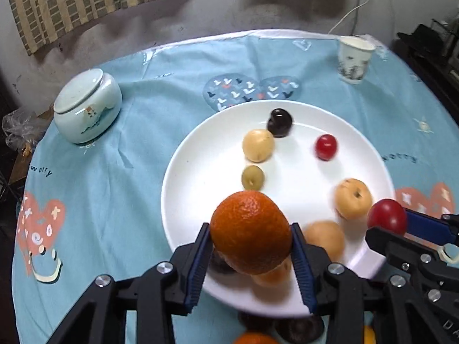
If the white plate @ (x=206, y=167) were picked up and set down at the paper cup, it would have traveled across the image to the right.
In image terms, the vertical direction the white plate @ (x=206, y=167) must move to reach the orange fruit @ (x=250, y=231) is down.
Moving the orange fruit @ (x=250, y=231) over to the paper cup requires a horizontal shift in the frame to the right.
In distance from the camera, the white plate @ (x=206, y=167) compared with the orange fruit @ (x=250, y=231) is farther.
